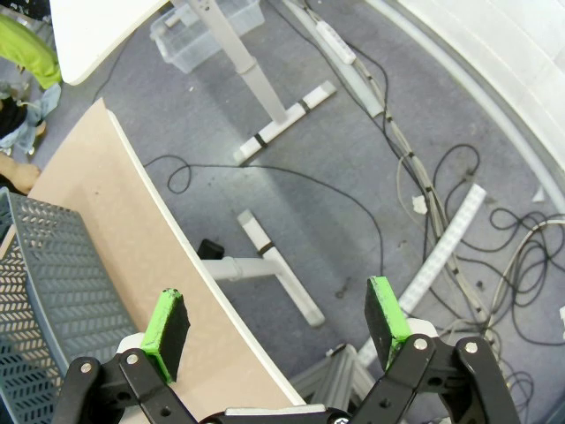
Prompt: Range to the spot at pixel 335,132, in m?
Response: Somewhere near 1.214 metres.

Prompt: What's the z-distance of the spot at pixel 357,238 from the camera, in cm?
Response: It's about 114.5 centimetres away.

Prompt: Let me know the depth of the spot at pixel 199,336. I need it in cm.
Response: Around 32.0 centimetres.

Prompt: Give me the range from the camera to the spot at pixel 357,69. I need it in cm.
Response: I'd say 121.9 centimetres.

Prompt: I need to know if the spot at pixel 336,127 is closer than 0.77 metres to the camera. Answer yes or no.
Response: No.

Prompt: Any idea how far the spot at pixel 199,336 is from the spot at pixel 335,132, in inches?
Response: My estimate is 41.4 inches.

